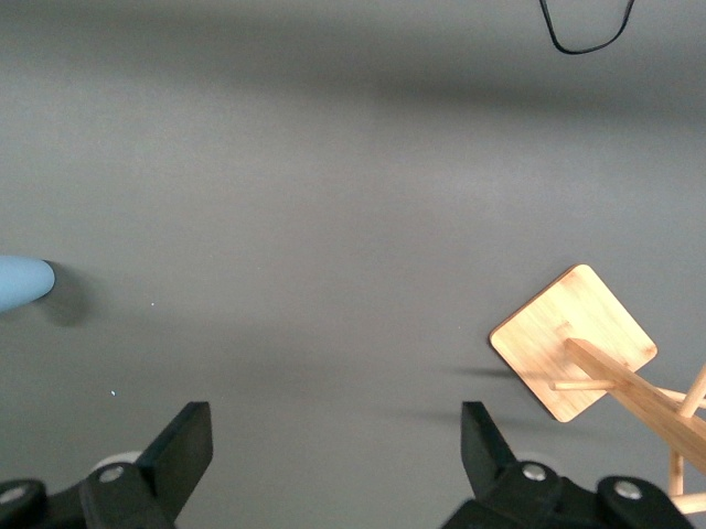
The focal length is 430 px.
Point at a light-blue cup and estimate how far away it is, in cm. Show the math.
Location: (25, 276)
Edges: (27, 258), (27, 302)
Size in pixels = 302 - 258 = 44 px
Real size: about 6.0 cm
Distance from the camera = focal length * real size / size in pixels = 430 * 6.0 / 44 = 58.6 cm
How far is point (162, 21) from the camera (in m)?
0.558
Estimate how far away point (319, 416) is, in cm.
60.3
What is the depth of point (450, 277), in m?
0.568
